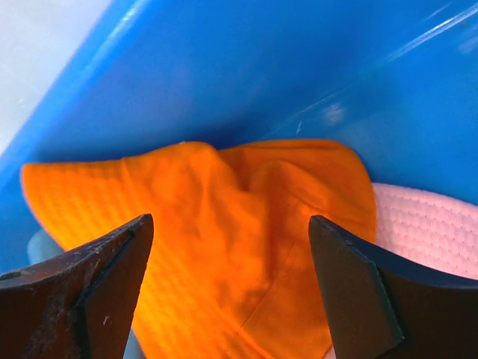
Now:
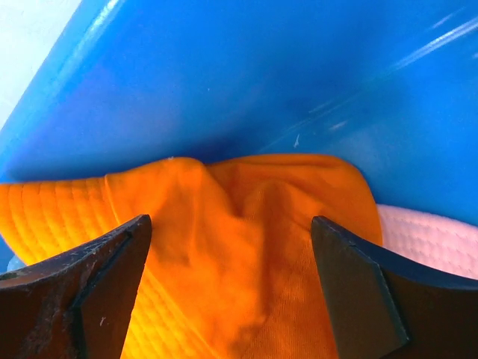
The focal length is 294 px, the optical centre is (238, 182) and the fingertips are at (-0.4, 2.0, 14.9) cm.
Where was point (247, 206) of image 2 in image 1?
[253, 187]
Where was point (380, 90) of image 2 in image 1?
[373, 81]
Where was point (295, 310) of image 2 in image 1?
[296, 277]
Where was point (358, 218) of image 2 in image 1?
[355, 194]
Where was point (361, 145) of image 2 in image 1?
[357, 131]
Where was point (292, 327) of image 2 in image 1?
[293, 293]
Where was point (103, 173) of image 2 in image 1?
[120, 156]
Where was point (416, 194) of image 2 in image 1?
[407, 172]
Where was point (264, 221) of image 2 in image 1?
[268, 200]
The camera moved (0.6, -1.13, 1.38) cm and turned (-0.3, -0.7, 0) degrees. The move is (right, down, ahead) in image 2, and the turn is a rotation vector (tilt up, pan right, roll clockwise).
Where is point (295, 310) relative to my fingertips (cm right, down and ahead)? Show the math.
In image 1: (296, 277)
Lens distortion: small
Without the rotation = (296, 277) rotated by (0.3, 0.7, 0) degrees = (300, 276)
Disparity in y = 276 − 310 = -34 px
Pixels from centre = 276 − 182 = 94 px
Depth = (focal length × move down − pixels from centre × move ahead) ÷ disparity = (294 × (-1.13) − 94 × 1.38) ÷ (-34) = (-332.22 − 129.72) ÷ (-34) = -461.94 ÷ (-34) = 13.6 cm
Right of the camera = (x − centre x) × depth ÷ focal length = (295 − 238) × 13.6 ÷ 294 = 2.6 cm
Down from the camera = (y − centre y) × depth ÷ focal length = (310 − 182) × 13.6 ÷ 294 = 5.9 cm
From the fingertips = (right, down, depth) − fingertips = (2.6, 5.9, 13.6) − (-0.4, 2.0, 14.9) = (3.0, 3.9, -1.3) cm
Would the fingertips close on that exact spot? maybe
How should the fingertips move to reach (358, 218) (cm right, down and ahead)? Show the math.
In image 1: (355, 194)
Lens distortion: small
Without the rotation = (355, 194) rotated by (0.3, 0.7, 0) degrees = (359, 193)
Disparity in y = 193 − 218 = -25 px
Pixels from centre = 193 − 182 = 11 px
Depth = (focal length × move down − pixels from centre × move ahead) ÷ disparity = (294 × (-1.13) − 11 × 1.38) ÷ (-25) = (-332.22 − 15.18) ÷ (-25) = -347.4 ÷ (-25) = 13.9 cm
Right of the camera = (x − centre x) × depth ÷ focal length = (358 − 238) × 13.9 ÷ 294 = 5.7 cm
Down from the camera = (y − centre y) × depth ÷ focal length = (218 − 182) × 13.9 ÷ 294 = 1.7 cm
From the fingertips = (right, down, depth) − fingertips = (5.7, 1.7, 13.9) − (-0.4, 2.0, 14.9) = (6.1, -0.3, -1.0) cm
Would the fingertips close on that exact spot? no
